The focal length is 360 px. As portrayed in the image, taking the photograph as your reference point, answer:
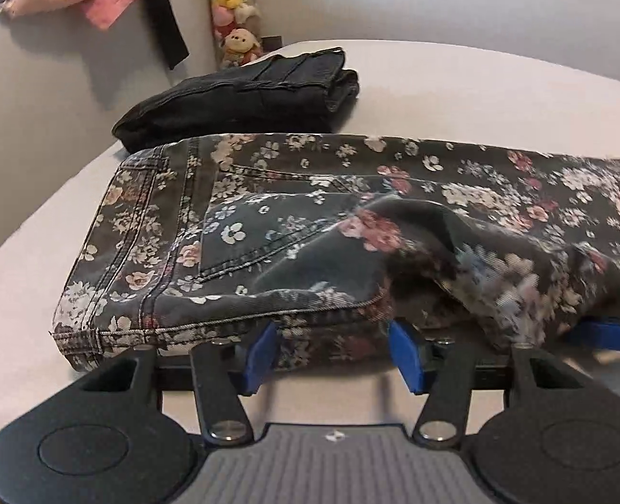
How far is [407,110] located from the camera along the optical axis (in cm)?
48.4

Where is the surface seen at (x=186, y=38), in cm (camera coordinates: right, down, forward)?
(-68.1, -111.7, 155.1)

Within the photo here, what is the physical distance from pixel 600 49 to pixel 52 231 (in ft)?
7.53

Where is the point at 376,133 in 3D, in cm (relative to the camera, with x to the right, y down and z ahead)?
(8.3, -15.1, 42.9)

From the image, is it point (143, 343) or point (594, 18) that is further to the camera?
point (594, 18)

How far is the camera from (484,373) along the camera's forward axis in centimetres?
8.6

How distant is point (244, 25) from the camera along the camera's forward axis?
66.50 inches

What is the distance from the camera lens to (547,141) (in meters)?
0.40

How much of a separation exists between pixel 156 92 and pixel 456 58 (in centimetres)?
134.7

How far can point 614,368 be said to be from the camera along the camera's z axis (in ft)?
0.54

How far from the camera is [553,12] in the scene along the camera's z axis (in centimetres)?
117.6

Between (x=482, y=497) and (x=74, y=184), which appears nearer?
(x=482, y=497)

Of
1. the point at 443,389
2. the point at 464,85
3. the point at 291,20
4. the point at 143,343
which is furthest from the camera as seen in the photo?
the point at 291,20

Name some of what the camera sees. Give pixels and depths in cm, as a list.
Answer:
- bed (477, 84): 58.4 cm

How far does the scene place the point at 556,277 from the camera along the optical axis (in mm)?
165

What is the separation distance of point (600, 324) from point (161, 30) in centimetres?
183.5

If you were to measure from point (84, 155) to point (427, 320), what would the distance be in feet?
4.61

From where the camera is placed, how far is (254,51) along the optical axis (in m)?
1.79
